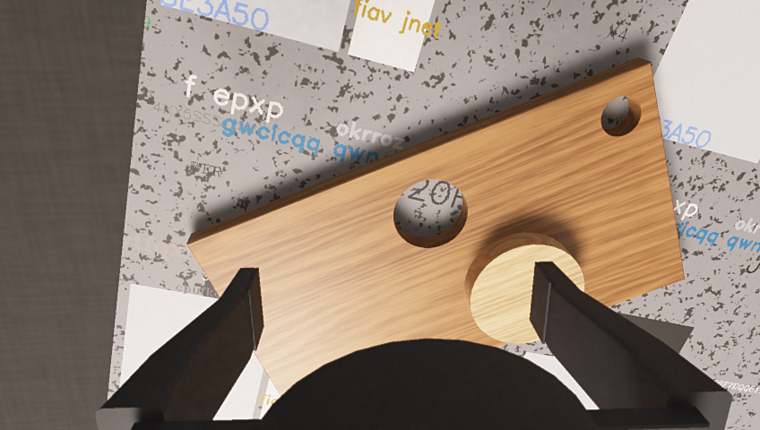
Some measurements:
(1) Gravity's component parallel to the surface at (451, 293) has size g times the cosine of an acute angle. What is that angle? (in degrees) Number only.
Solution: 90
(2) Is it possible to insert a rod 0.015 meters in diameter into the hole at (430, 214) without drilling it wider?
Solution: yes
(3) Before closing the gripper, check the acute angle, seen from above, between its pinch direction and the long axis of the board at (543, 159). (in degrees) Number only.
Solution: 21
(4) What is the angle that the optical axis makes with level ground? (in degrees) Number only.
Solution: 65
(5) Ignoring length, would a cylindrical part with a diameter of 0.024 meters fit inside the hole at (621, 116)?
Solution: no
